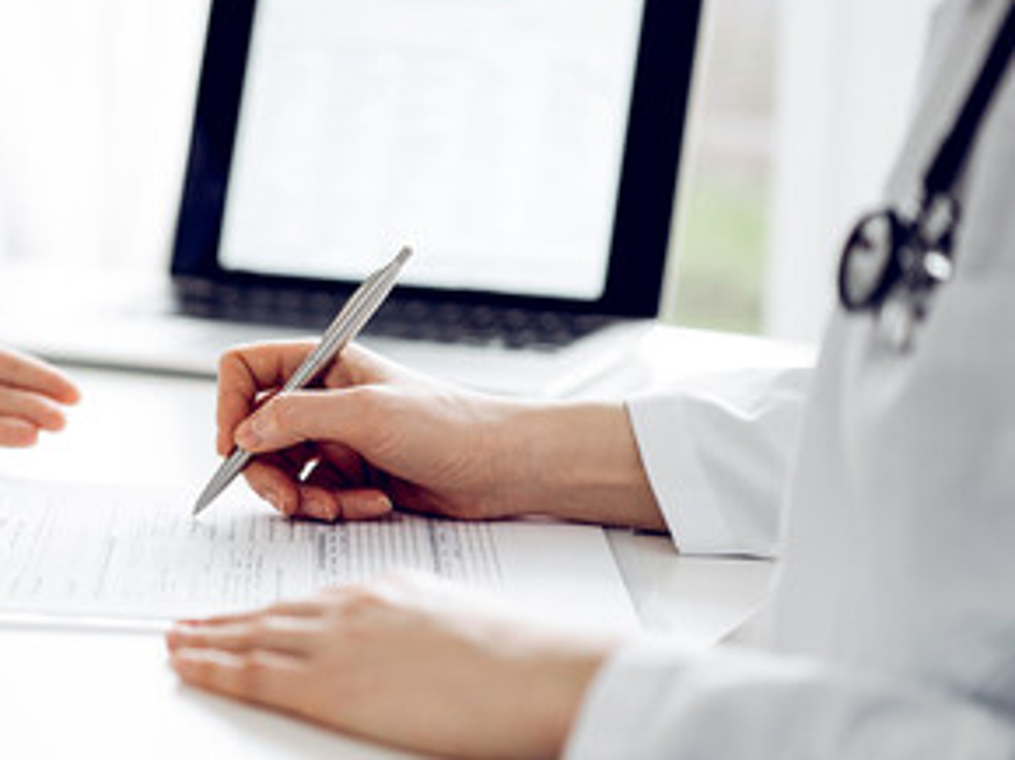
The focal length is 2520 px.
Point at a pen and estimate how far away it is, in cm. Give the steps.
Location: (316, 362)
Edges: (194, 516), (407, 246)
Size in the image = √((407 - 194)² + (516 - 246)²) = 344 px
Real size ≈ 14.0 cm
Depth = focal length × real size / size in the image = 2520 × 14.0 / 344 = 102.6 cm
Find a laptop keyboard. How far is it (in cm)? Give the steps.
Location: (393, 316)
Edges: (180, 299), (607, 323)
Size in the image = √((607 - 180)² + (323 - 299)²) = 428 px
Real size ≈ 22.5 cm
Depth = focal length × real size / size in the image = 2520 × 22.5 / 428 = 132.5 cm
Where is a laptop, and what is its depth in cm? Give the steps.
Location: (418, 162)
Edges: (12, 309), (691, 78)
Size in the image = √((691 - 12)² + (309 - 78)²) = 717 px
Real size ≈ 38.9 cm
Depth = focal length × real size / size in the image = 2520 × 38.9 / 717 = 136.7 cm
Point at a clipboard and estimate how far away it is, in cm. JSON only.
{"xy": [183, 562], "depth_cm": 97.5}
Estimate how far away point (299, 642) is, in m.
0.869
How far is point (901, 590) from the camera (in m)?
0.794
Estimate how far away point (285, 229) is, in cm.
138.8
